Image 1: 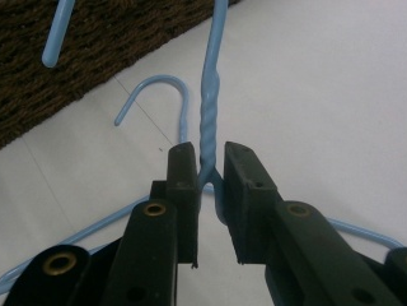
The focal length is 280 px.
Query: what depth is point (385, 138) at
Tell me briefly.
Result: The camera depth at point (385, 138) is 8.2 in.
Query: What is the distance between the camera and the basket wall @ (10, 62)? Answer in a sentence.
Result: The range from the camera to the basket wall @ (10, 62) is 6.7 in.
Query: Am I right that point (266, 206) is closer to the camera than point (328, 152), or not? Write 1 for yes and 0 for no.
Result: 1
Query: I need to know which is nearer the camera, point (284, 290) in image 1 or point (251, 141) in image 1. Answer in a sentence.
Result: Comparing how far point (284, 290) in image 1 and point (251, 141) in image 1 are from the camera, the nearer is point (284, 290) in image 1.
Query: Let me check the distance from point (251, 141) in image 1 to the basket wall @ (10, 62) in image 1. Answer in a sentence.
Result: The distance separating point (251, 141) in image 1 and the basket wall @ (10, 62) in image 1 is roughly 6.8 in.
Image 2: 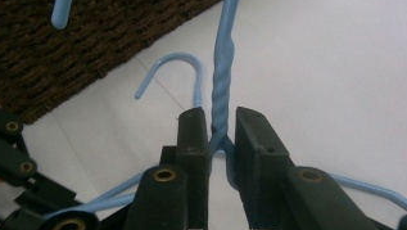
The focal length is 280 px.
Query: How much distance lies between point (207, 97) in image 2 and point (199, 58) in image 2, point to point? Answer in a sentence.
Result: The estimated distance from point (199, 58) in image 2 to point (207, 97) in image 2 is 1.7 in.
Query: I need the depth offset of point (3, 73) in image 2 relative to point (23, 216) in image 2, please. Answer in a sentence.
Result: From the viewpoint, point (3, 73) in image 2 is farther than point (23, 216) in image 2 by approximately 2.9 in.
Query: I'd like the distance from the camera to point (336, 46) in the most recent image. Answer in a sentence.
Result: The range from the camera to point (336, 46) in the most recent image is 9.9 in.
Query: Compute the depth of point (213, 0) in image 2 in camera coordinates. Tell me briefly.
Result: Point (213, 0) in image 2 is at a depth of 11.3 in.
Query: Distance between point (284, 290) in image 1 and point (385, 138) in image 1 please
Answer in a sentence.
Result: The direct distance between point (284, 290) in image 1 and point (385, 138) in image 1 works out to 7.3 in.
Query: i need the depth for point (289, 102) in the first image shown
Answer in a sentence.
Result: The camera sees point (289, 102) in the first image shown at a depth of 8.8 in.
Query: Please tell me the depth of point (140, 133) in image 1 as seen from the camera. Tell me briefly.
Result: Point (140, 133) in image 1 sits 8.4 in from the camera.
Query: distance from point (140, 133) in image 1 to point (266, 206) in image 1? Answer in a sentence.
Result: The actual distance between point (140, 133) in image 1 and point (266, 206) in image 1 is close to 6.1 in.
